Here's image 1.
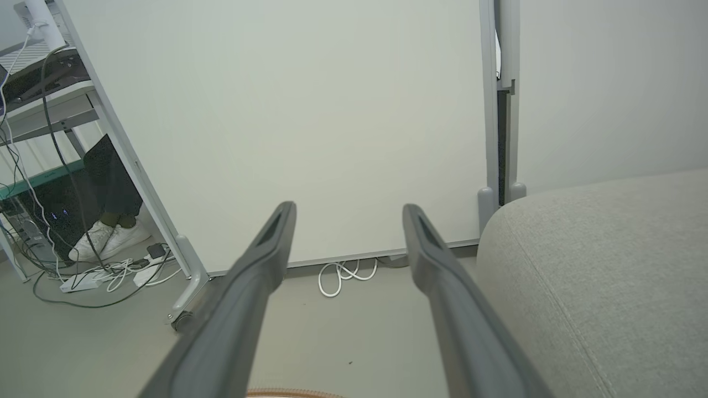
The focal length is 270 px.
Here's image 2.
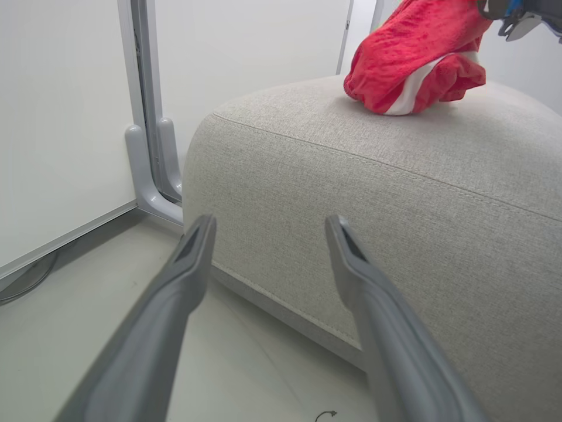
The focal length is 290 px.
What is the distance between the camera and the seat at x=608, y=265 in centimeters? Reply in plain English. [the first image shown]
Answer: Looks like 28 centimetres.
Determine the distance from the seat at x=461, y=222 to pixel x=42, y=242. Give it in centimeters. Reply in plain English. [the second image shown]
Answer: 63 centimetres
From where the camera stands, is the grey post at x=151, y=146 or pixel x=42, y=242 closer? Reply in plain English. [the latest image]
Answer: Pixel x=42, y=242, it seems.
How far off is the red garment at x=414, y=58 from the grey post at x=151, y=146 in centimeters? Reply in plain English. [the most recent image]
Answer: 55 centimetres or so.
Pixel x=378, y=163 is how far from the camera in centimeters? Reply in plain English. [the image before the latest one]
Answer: Estimated at 73 centimetres.
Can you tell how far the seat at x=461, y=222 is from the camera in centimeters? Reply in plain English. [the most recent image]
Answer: About 25 centimetres.
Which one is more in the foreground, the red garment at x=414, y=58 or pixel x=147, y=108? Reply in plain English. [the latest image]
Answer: The red garment at x=414, y=58 is nearer the lens.
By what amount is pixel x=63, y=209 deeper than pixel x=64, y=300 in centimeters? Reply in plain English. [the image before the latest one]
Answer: By about 25 centimetres.
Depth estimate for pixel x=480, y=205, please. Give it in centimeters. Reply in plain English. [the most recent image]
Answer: Depth: 24 centimetres.
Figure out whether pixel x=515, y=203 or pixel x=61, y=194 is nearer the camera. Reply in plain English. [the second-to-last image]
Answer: Looks like pixel x=515, y=203.
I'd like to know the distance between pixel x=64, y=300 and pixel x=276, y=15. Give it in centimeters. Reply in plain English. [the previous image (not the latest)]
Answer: My estimate is 154 centimetres.
